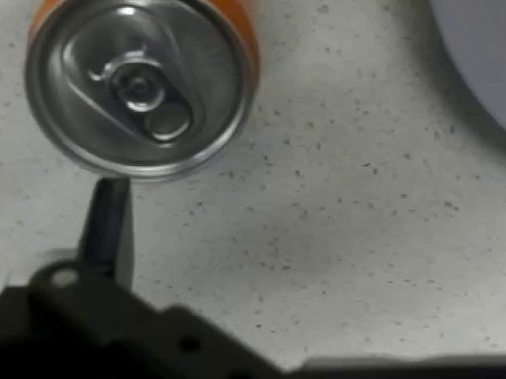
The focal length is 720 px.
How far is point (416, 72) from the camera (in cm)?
27.7
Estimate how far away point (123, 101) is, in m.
0.169
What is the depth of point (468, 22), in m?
0.254
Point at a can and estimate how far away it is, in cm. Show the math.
Pixel: (142, 48)
Opposite edges: (32, 24), (253, 24)
Apparent size = 253 − 32 = 221 px
Physical size ≈ 5.0 cm
Distance = focal length × physical size ÷ apparent size = 720 × 5.0 ÷ 221 = 16.3 cm
